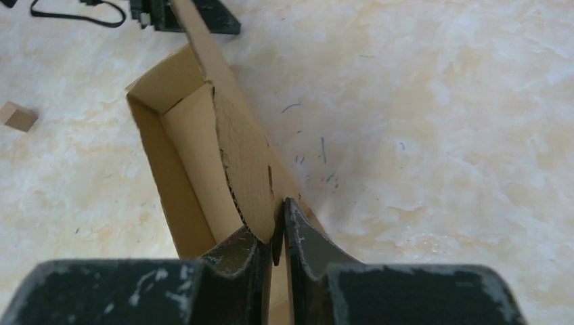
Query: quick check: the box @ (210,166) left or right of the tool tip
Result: left
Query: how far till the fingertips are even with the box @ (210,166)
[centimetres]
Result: 10
